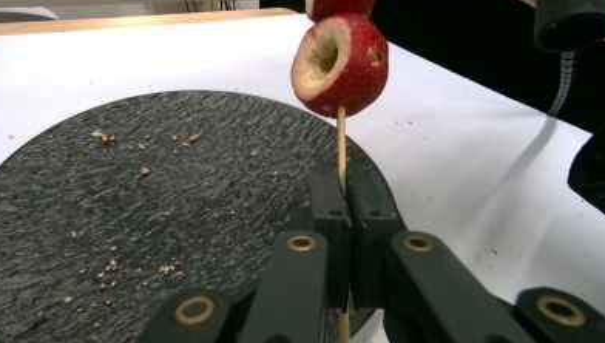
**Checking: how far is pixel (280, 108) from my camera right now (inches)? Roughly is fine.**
Approx. 10 in

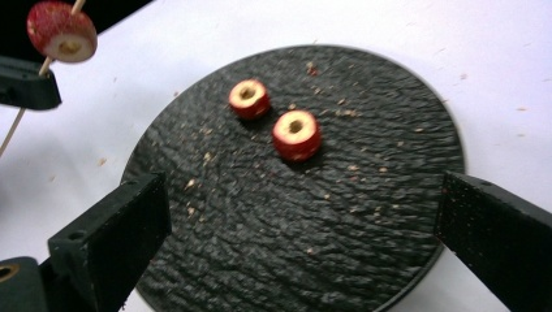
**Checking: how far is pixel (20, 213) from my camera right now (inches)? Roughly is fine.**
Approx. 9 in

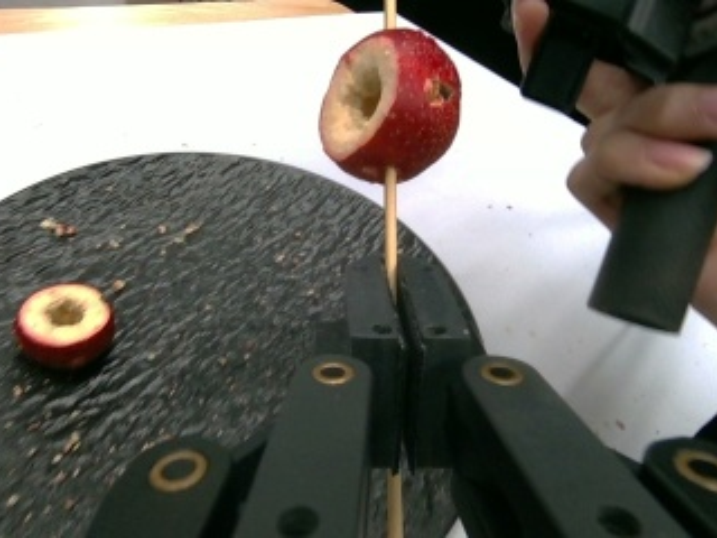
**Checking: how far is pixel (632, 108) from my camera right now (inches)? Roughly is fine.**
Approx. 5 in

